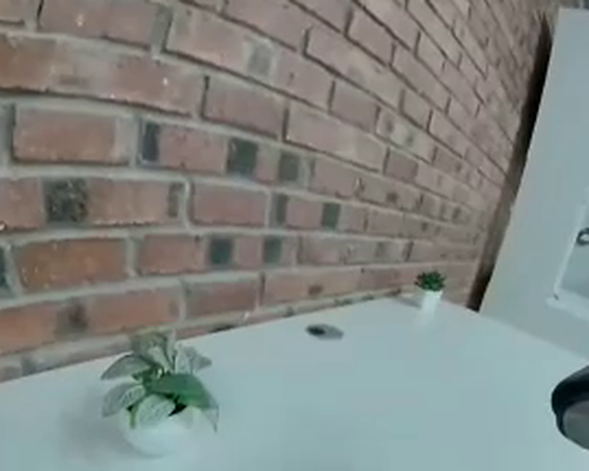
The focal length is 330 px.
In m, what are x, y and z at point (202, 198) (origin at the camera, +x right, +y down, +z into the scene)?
(-0.109, -0.046, 0.408)

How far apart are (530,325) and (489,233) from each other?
1.343ft

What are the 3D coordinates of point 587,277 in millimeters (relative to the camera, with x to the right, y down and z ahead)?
(1923, 161, 1699)

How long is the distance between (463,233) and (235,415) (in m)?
0.967

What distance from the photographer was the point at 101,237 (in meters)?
0.339

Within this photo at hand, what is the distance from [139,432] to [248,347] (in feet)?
0.749

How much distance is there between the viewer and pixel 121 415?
19.6 centimetres

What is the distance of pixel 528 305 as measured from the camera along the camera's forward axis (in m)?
1.068

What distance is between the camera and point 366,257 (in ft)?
2.181

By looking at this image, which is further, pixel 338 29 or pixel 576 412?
pixel 338 29

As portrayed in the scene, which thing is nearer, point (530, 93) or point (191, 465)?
point (191, 465)

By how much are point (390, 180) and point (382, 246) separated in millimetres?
137

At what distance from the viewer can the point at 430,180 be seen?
772mm

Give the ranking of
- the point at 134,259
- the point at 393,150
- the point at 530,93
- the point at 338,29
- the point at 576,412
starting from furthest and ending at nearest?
the point at 530,93 > the point at 393,150 > the point at 338,29 > the point at 134,259 > the point at 576,412

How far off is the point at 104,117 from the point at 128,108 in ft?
0.084

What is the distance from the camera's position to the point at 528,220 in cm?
111.7

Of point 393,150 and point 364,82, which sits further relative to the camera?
point 393,150

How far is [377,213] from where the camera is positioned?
2.152 ft

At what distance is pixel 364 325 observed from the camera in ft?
1.808

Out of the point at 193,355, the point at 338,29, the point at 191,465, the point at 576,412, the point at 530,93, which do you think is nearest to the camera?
the point at 576,412

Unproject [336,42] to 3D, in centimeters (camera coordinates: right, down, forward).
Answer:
(5.2, -28.7, 48.4)

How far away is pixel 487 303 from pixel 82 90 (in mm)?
1377

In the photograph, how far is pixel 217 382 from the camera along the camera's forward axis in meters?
0.332
